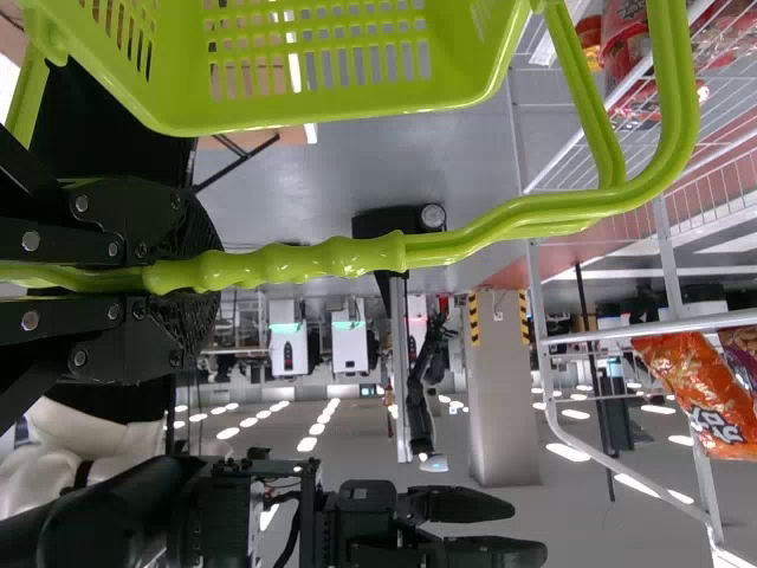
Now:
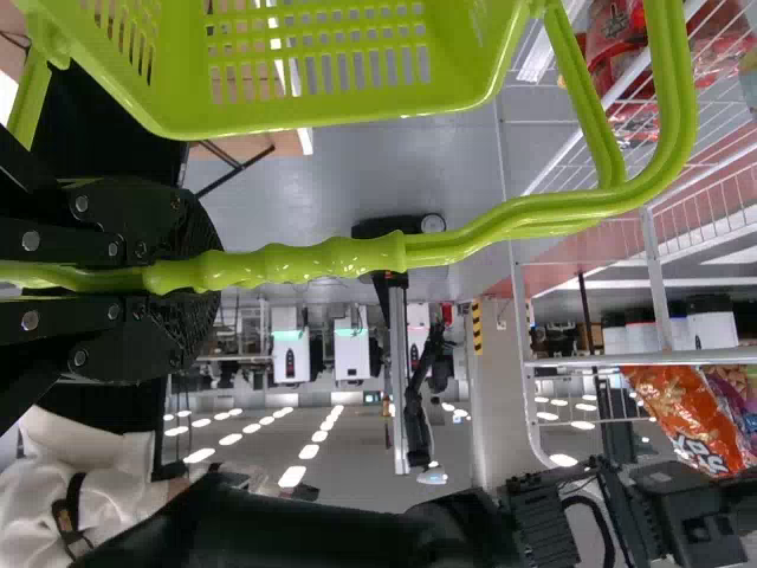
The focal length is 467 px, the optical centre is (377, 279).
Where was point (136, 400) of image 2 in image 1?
[149, 387]
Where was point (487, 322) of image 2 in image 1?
[484, 313]
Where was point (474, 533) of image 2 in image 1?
moved
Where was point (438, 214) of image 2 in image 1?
[438, 204]
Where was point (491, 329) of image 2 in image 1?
[488, 320]
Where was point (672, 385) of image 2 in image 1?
[689, 358]
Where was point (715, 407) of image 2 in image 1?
[730, 379]
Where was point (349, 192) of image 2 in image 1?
[350, 182]
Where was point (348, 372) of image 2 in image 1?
[346, 364]
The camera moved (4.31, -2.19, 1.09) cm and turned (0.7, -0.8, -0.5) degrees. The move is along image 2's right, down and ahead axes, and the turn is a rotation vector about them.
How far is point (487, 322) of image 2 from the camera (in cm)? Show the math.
Match in image 1: (484, 313)
Lens distortion: small
With the camera's turn undone = (484, 313) rotated by (-0.7, 0.8, 0.5) degrees = (491, 320)
Shift in x = 491 - 487 = 4 px, too small to triangulate
Estimated depth ≈ 595.1 cm
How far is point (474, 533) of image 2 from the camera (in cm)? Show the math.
Match in image 1: it moved, so can't triangulate
Estimated depth ≈ 37.0 cm
